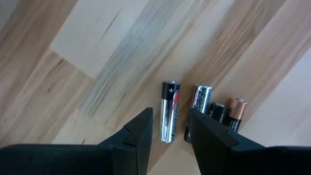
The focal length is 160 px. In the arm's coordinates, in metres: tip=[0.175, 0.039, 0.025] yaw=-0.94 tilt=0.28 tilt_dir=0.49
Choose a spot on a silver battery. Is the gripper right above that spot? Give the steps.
Silver battery: at (170, 97)
Where the gripper would land: (168, 111)
Gap right in the picture: about 0.001 m
Gap up in the picture: about 0.012 m
Picture right, in the arm's axes = (cos(yaw), sin(yaw)) = (cos(-0.94), sin(-0.94)) = (0.590, -0.808)
Picture up, in the arm's axes = (-sin(yaw), cos(yaw)) = (0.808, 0.590)
Move = gap right * picture right + gap up * picture up = 0.001 * (0.590, -0.808) + 0.012 * (0.808, 0.590) = (0.010, 0.006) m
Target = tip + move = (0.175, 0.039) + (0.010, 0.006) = (0.185, 0.045) m
Distance to move = sqrt(0.010^2 + 0.006^2) = 0.012 m
Lined up (within 0.02 m)? 0.012 < 0.02, so yes
